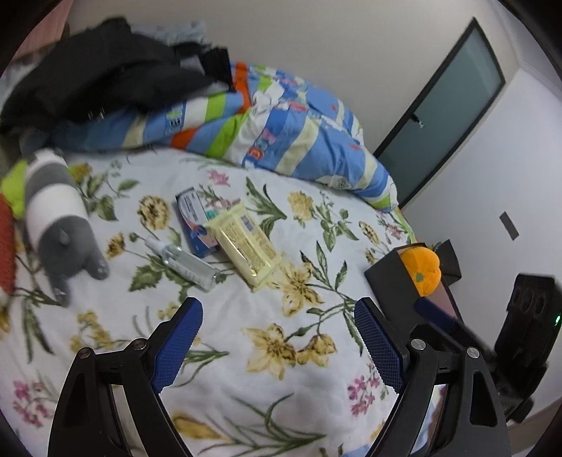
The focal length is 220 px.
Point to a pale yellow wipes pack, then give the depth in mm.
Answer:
(246,244), 378 mm

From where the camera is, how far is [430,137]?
4.363 feet

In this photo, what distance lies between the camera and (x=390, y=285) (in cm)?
45.1

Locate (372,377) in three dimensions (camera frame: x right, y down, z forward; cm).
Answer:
(18.9, 27.8, 34.3)

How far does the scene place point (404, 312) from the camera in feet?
1.363

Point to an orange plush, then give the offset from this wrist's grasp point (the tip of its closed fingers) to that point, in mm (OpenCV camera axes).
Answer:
[422,269], offset (378, 44, 350)

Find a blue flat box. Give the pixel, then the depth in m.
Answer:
(195, 220), 0.373 m

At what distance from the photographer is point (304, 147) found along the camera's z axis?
56.1 cm

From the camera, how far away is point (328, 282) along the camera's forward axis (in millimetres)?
448

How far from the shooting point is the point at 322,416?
0.264 metres

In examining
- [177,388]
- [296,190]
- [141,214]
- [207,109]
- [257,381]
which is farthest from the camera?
[296,190]

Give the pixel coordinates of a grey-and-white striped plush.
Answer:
(60, 225)

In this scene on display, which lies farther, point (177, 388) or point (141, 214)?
point (141, 214)

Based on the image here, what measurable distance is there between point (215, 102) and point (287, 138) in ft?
0.720

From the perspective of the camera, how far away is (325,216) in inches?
23.23

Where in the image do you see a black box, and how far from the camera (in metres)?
(393,278), 0.443 metres

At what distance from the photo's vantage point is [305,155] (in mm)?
572

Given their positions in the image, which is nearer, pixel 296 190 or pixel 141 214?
pixel 141 214

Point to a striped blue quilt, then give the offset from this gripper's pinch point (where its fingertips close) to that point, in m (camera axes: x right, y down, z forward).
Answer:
[281, 120], offset (0.006, -0.357, 0.389)

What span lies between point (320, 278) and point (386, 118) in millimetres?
1344

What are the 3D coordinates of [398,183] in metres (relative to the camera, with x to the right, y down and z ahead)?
(1.122, -0.526, 1.763)

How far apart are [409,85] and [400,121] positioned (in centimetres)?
29.9

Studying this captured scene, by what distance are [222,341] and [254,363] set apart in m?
0.060
